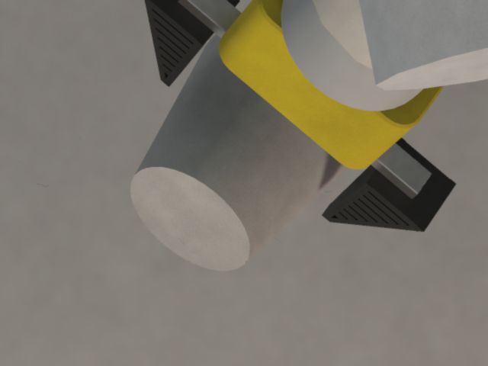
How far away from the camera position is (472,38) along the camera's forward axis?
1.849 ft

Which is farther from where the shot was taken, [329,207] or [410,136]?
[410,136]

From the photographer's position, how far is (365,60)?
0.65 m

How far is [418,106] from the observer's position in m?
0.71

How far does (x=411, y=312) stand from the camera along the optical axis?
1.60 metres

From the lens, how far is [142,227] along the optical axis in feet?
5.28

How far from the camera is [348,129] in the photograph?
715mm

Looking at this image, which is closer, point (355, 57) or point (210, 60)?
point (355, 57)

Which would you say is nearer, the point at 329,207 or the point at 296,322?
the point at 329,207

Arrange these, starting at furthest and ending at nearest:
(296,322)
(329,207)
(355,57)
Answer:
(296,322) → (329,207) → (355,57)

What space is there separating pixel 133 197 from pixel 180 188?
0.03 m

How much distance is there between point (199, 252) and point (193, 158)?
55mm

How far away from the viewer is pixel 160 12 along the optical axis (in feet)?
2.42

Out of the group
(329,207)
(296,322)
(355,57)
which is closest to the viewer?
(355,57)

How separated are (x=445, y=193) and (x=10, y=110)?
2.995 ft

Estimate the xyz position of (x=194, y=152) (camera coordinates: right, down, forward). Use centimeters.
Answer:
(-2.2, -1.3, 76.9)

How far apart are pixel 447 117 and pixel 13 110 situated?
0.40m

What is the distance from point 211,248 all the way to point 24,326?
0.84 metres

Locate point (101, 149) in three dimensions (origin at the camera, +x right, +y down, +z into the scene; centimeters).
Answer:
(-13.1, -3.1, 161.4)

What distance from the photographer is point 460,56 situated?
57.0 centimetres

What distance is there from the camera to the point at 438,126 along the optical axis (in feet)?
5.30

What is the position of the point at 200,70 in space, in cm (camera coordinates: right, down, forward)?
(-2.0, -5.1, 80.6)
